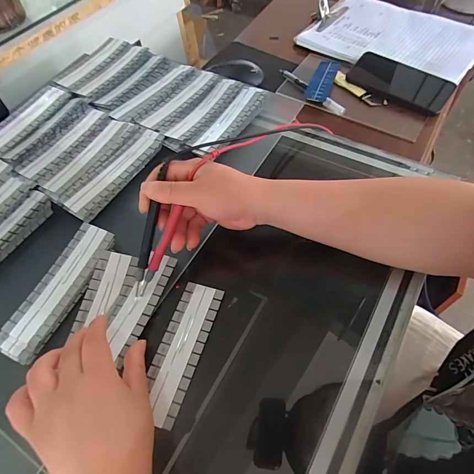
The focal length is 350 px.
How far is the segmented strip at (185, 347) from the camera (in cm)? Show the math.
Opposite edges: (212, 287), (155, 427)
Physical span ~ 13.7 cm
Span in pixels = sqrt((212 - 155)**2 + (427 - 287)**2) = 151 px
Depth = focal length * physical span / span in pixels = 350 * 13.7 / 151 = 31.8 cm
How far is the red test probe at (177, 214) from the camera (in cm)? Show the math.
Opposite edges: (214, 150), (135, 296)
Physical span ~ 15.7 cm
Span in pixels = sqrt((214 - 135)**2 + (296 - 150)**2) = 166 px
Depth = focal length * physical span / span in pixels = 350 * 15.7 / 166 = 33.1 cm
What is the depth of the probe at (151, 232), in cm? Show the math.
Opposite edges: (185, 149), (135, 296)
Physical span ~ 14.9 cm
Span in pixels = sqrt((185 - 135)**2 + (296 - 149)**2) = 155 px
Depth = focal length * physical span / span in pixels = 350 * 14.9 / 155 = 33.6 cm
